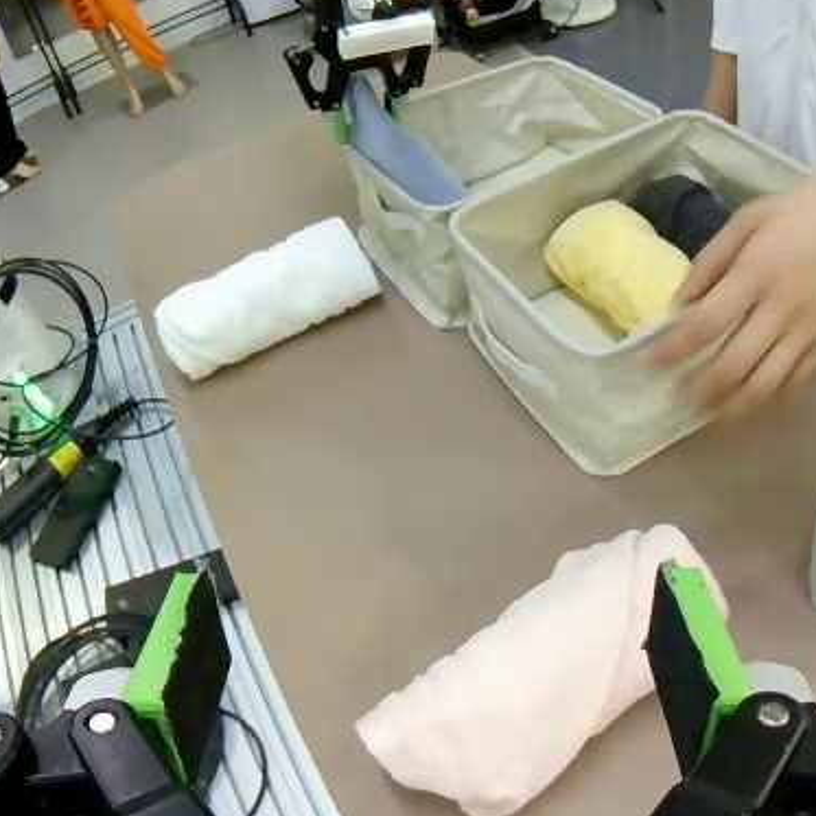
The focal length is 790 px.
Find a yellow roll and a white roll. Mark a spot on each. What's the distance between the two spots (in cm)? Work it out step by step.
Yellow roll: at (607, 252), depth ≈ 65.5 cm
White roll: at (309, 278), depth ≈ 74.3 cm
Difference in the image plane ≈ 26.5 cm
Depth difference = 74.3 − 65.5 = 8.8 cm
Straight-line distance = √(difference in the image plane² + depth difference²) = √(26.5² + 8.8²) = 27.9 cm
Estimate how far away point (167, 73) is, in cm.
345.9
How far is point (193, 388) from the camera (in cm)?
75.9
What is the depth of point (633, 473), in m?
0.596
